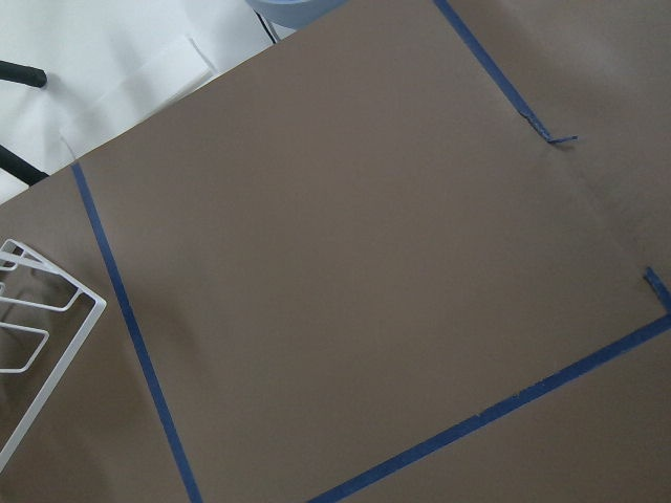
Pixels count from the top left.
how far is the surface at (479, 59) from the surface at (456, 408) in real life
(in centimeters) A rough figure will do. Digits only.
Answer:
30
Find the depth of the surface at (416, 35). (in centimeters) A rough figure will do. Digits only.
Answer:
45
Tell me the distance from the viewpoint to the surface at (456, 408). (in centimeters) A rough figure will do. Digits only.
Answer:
37
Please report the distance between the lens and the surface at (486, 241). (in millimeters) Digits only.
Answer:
392
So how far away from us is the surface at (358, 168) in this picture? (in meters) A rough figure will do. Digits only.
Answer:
0.43
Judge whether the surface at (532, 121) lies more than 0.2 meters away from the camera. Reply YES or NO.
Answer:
YES
